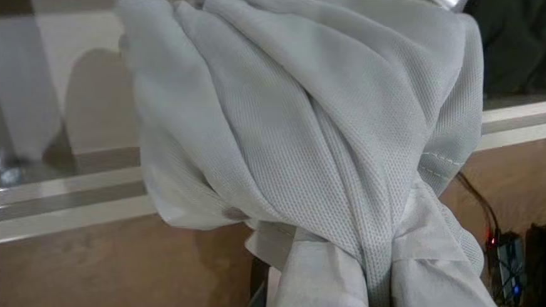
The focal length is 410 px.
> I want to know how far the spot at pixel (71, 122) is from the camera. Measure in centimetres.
~57.0 cm
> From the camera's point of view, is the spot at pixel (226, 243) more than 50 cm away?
yes
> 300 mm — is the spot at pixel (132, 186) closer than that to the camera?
no
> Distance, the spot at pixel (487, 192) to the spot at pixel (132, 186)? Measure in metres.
~1.095 m
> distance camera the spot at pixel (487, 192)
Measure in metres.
~1.166 m
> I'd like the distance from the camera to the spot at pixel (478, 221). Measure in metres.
~1.166 m
